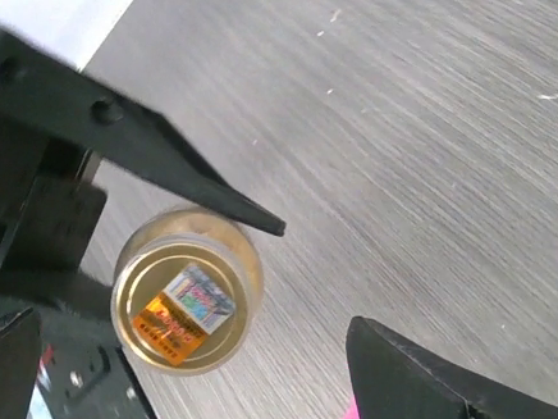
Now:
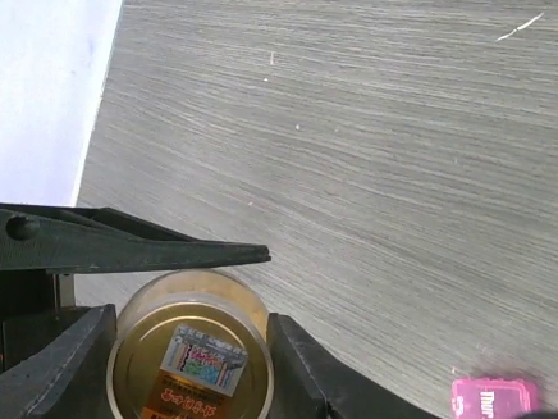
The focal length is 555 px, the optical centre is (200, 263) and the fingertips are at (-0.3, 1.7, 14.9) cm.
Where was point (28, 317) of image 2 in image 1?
[56, 179]
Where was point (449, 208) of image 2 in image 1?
[429, 223]
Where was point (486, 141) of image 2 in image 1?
[487, 180]
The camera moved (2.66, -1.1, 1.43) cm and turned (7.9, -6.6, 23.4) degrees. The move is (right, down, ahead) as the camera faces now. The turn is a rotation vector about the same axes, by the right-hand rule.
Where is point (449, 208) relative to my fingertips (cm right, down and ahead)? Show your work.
Match in image 1: (429, 223)
Lens distortion: small
Corrected for the turn = (429, 223) rotated by (-7.9, 6.6, -23.4) degrees = (481, 193)
Parallax in x = 481 - 449 = 32 px
Pixels from centre = 481 - 200 = 281 px
Depth = (focal length · move right - pixels from centre · move ahead) / parallax = (555 · 2.66 - 281 · 1.43) / 32 = (1476.3 - 401.83) / 32 = 1074.47 / 32 = 33.6 cm
Right of the camera = (x - centre x) · depth / focal length = (449 - 200) · 33.6 / 555 = 15.1 cm
Down from the camera = (y - centre y) · depth / focal length = (208 - 263) · 33.6 / 555 = -3.3 cm
From the fingertips = (right, down, depth) - fingertips = (15.1, -3.3, 33.6) - (-0.3, 1.7, 14.9) = (15.4, -5.0, 18.7) cm
Between the fingers? no
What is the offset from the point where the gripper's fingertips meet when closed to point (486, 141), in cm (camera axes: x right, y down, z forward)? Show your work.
Match in image 1: (487, 180)
Lens distortion: small
Corrected for the turn = (487, 180) rotated by (-7.9, 6.6, -23.4) degrees = (518, 128)
Parallax in x = 518 - 486 = 32 px
Pixels from centre = 518 - 200 = 318 px
Depth = (focal length · move right - pixels from centre · move ahead) / parallax = (555 · 2.66 - 318 · 1.43) / 32 = (1476.3 - 454.74) / 32 = 1021.56 / 32 = 31.9 cm
Right of the camera ≈ 16.6 cm
Down from the camera ≈ -7.0 cm
From the fingertips = (right, down, depth) - fingertips = (16.6, -7.0, 31.9) - (-0.3, 1.7, 14.9) = (16.9, -8.7, 17.0) cm
Between the fingers? no
